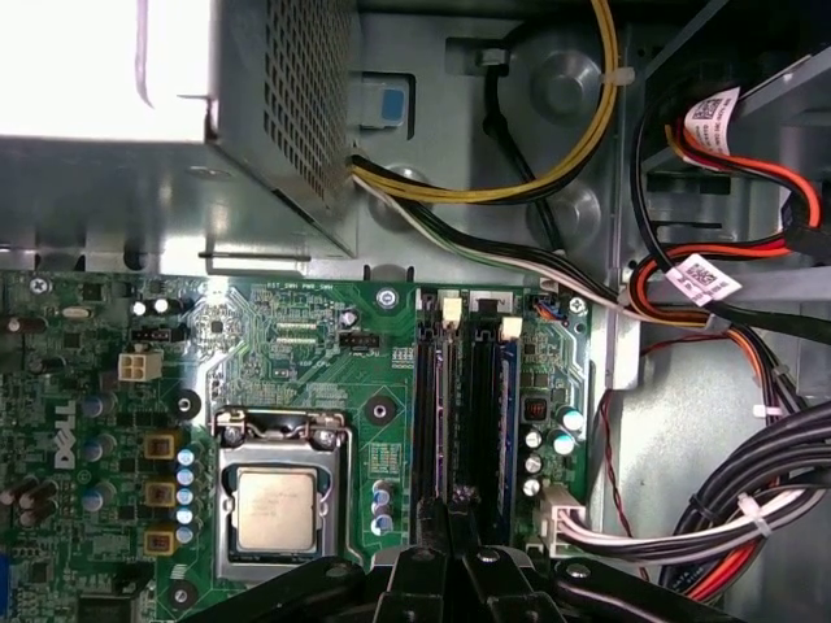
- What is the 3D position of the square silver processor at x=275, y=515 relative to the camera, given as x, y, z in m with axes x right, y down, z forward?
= (-0.053, 0.075, 0.193)
